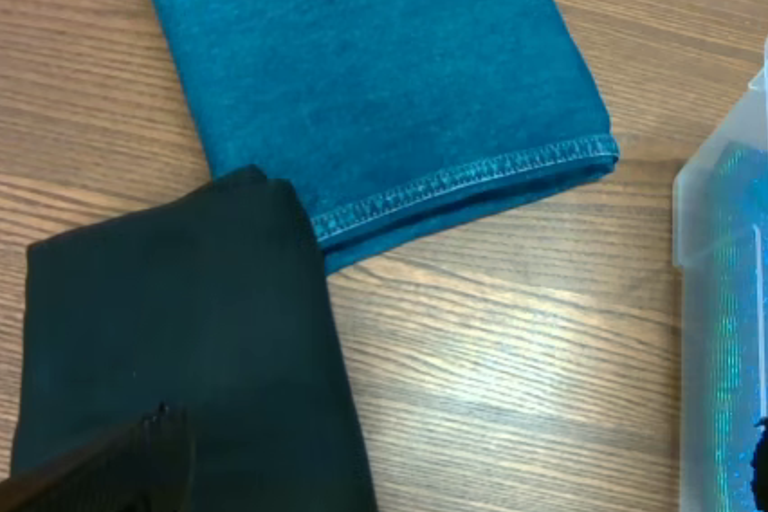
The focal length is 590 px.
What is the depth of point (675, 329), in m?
0.354
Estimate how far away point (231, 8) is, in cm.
32.9
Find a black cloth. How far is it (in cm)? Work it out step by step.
Position in the image: (177, 318)
Endpoints: (18, 425), (342, 353)
Size in pixels = sqrt((342 - 18)^2 + (425 - 353)^2) = 332 px
Actual size ≈ 14.2 cm
Depth = focal length * actual size / size in pixels = 590 * 14.2 / 332 = 25.2 cm
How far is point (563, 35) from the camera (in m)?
0.351
